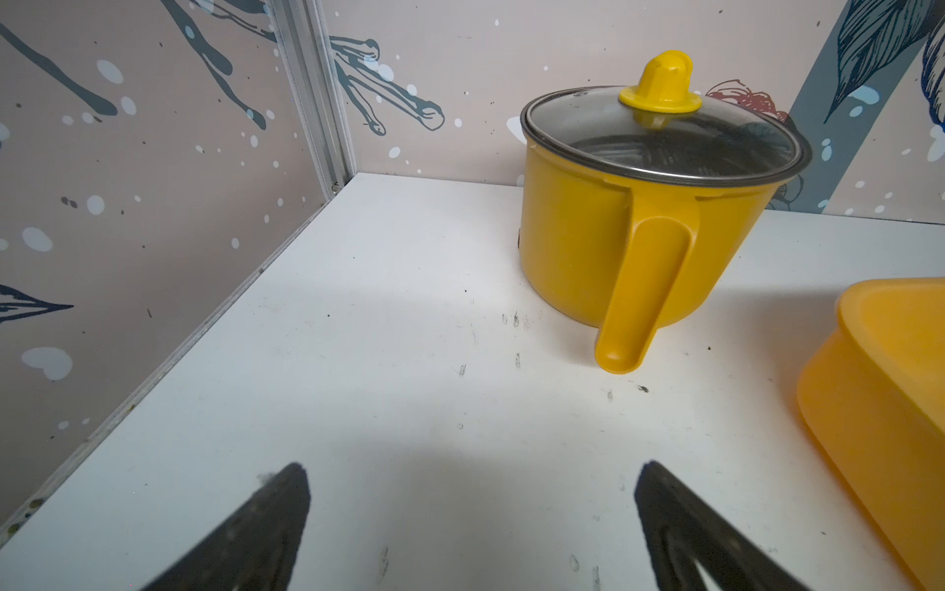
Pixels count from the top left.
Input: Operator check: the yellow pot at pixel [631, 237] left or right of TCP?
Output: right
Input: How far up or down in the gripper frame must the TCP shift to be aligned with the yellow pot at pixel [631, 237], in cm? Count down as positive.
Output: -3.8
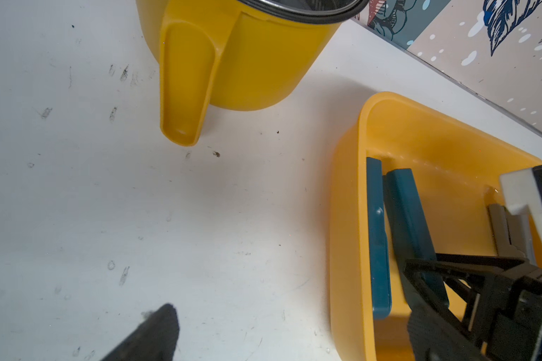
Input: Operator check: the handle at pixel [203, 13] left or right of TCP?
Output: left
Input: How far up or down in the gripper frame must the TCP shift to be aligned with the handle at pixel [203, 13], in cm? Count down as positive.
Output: -10.3
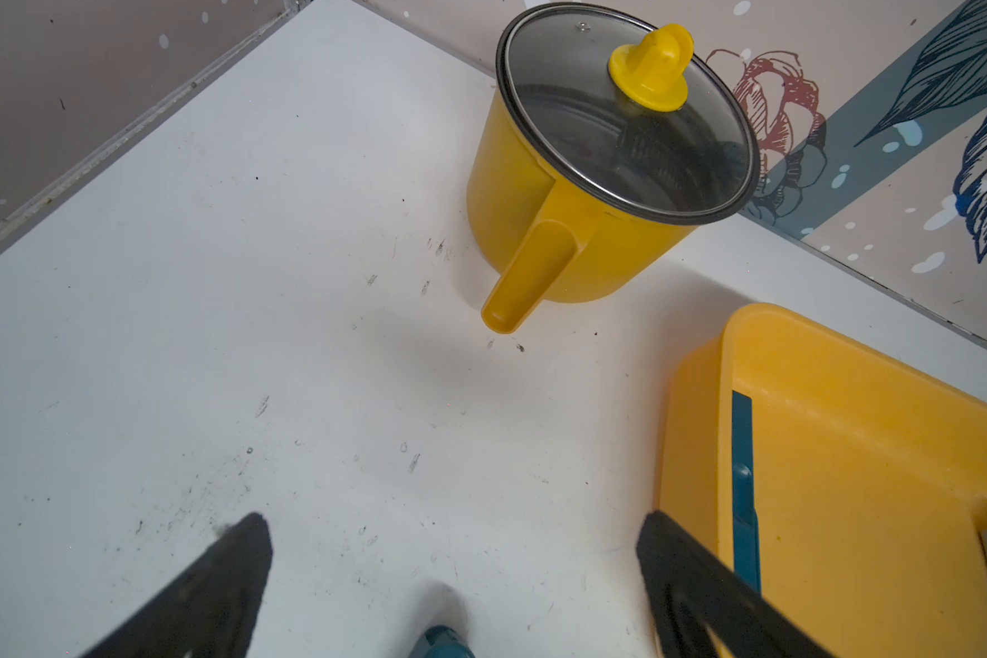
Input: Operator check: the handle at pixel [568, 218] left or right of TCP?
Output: right
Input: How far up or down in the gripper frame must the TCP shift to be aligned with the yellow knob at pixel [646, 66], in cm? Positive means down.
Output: -10.9
